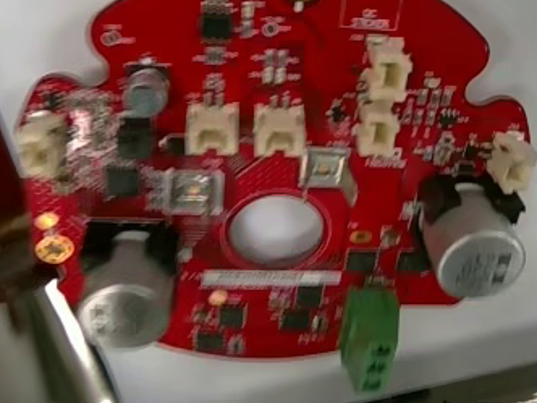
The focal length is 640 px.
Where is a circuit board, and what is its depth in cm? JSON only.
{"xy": [345, 93], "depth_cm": 10.9}
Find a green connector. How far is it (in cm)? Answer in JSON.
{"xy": [369, 329], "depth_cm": 12.6}
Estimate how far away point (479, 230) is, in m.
0.11
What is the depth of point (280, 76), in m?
0.11
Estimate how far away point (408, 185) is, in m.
0.12
